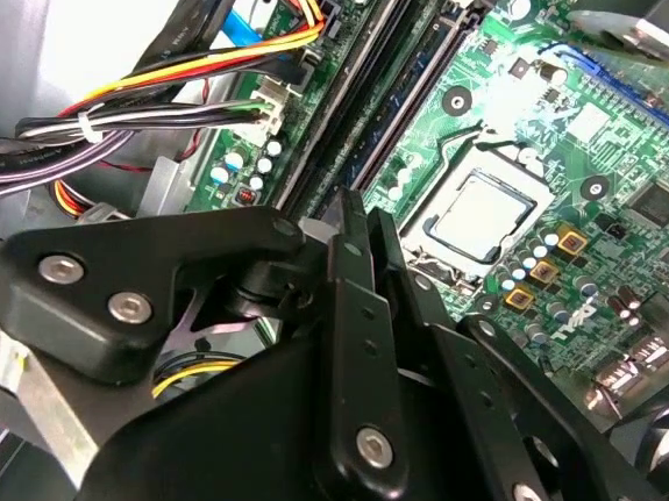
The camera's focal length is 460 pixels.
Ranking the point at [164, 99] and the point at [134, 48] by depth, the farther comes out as the point at [134, 48].
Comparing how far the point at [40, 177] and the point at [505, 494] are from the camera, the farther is the point at [40, 177].
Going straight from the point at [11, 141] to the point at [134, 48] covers 8.1 centimeters.
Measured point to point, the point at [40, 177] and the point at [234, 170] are 7.5 centimeters apart.
